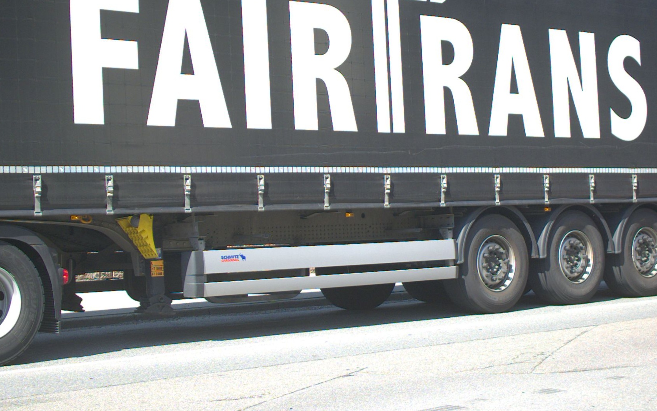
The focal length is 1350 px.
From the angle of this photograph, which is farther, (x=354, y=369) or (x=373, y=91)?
(x=373, y=91)

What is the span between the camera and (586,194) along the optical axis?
14881 mm

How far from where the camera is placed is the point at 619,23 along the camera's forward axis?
608 inches

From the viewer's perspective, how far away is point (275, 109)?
481 inches

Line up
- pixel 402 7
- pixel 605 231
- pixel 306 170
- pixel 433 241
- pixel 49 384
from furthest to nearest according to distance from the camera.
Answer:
pixel 605 231 > pixel 433 241 > pixel 402 7 > pixel 306 170 > pixel 49 384

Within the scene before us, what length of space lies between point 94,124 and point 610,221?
6.85 meters

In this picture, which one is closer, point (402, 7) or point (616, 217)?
point (402, 7)

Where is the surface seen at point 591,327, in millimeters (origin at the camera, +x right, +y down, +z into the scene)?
(2478, 1144, 12761)

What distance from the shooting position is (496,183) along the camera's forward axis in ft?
45.5

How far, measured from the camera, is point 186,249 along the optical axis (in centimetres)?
1224

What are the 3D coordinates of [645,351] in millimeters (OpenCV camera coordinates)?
(2586, 1181, 11048)

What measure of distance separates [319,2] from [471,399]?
192 inches

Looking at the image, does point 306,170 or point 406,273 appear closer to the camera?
point 306,170

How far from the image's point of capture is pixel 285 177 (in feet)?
39.7

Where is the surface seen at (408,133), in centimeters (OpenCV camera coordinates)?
(78, -69, 1319)

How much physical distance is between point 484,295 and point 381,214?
1393 millimetres

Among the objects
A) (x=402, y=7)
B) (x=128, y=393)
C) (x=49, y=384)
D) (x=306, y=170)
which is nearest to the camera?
(x=128, y=393)

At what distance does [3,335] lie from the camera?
10.6m

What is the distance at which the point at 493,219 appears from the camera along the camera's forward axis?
14.2 metres

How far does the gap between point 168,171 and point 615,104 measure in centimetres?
614

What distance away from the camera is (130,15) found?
11.2 m

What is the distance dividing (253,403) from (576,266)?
23.0 ft

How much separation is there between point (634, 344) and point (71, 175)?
485 centimetres
